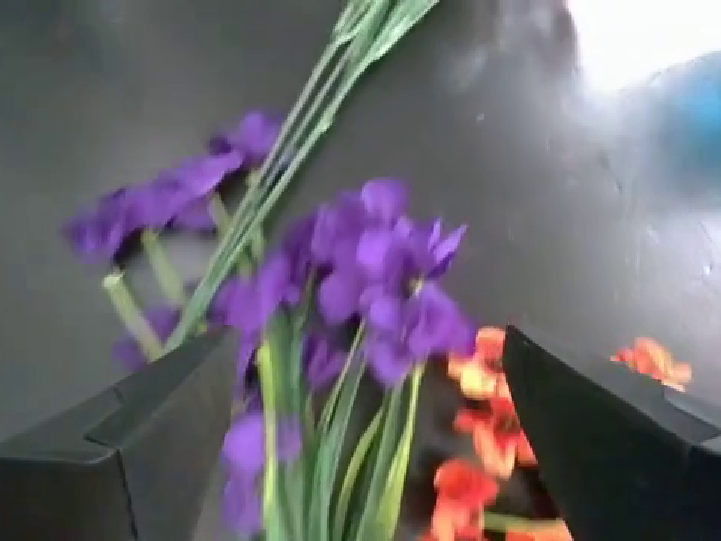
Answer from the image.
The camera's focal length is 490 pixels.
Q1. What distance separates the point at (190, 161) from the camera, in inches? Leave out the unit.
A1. 7.4

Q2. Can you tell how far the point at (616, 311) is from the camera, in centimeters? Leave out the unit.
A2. 20.7

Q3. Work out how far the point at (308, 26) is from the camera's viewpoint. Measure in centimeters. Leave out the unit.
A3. 20.7

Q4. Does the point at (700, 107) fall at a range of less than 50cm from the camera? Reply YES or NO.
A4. YES.

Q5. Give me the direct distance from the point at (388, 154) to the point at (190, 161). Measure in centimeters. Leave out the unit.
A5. 7.9

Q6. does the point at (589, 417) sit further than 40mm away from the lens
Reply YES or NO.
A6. YES.

